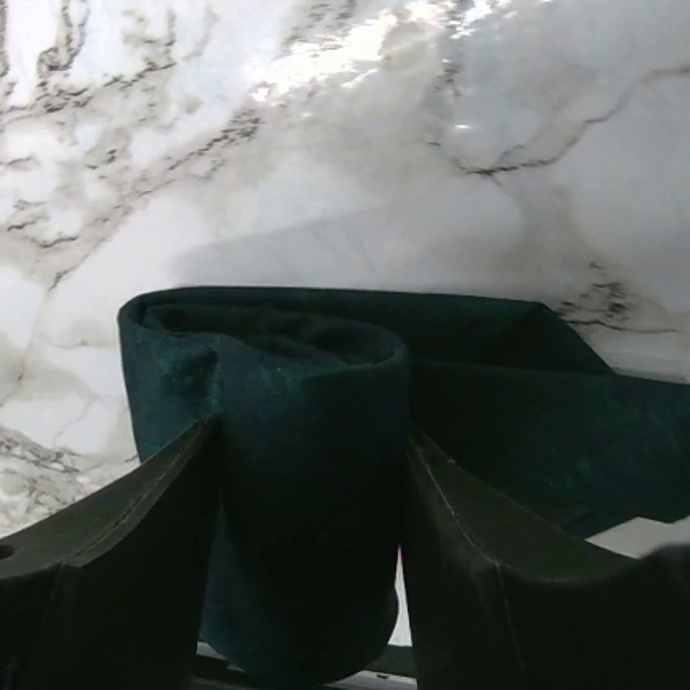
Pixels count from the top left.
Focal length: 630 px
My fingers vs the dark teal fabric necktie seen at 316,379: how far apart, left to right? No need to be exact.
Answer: right by 4 millimetres
